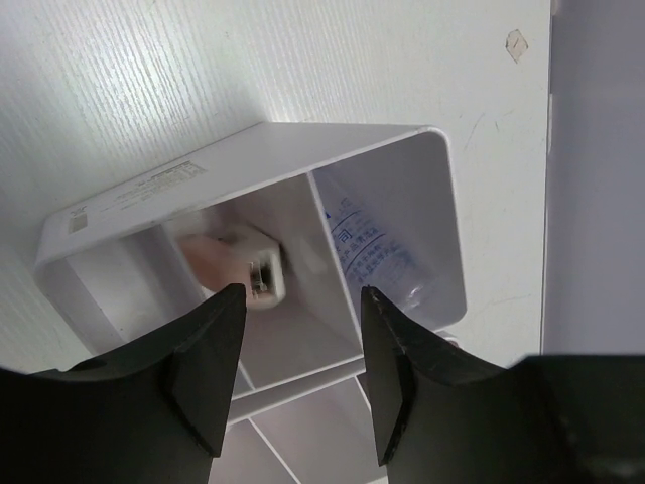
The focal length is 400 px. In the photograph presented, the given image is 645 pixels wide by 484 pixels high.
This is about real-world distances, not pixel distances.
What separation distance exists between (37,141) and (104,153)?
29mm

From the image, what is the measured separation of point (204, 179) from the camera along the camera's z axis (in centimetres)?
16.3

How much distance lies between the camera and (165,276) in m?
0.24

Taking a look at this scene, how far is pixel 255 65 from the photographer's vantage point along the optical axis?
232 millimetres

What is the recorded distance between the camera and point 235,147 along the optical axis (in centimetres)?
20.1

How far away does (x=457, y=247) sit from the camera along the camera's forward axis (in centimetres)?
16.6

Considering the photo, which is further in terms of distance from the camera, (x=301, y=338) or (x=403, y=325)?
(x=301, y=338)

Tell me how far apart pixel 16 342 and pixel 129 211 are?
0.389 feet

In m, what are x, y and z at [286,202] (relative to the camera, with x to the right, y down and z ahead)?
(-0.012, -0.019, 0.169)

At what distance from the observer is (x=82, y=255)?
20.8 centimetres

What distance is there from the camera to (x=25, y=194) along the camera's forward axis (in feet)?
0.63

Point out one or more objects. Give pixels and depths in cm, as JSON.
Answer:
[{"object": "white containers", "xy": [182, 171], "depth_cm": 18.9}, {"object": "packet", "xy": [368, 251], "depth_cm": 18.3}]

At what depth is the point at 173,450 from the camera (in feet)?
0.26

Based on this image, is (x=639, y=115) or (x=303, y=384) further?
(x=639, y=115)

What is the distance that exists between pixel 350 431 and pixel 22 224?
223 millimetres

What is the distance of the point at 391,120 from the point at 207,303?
0.23m

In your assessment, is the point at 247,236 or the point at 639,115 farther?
the point at 639,115

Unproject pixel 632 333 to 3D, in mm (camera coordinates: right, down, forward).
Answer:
(388, 107, 478)
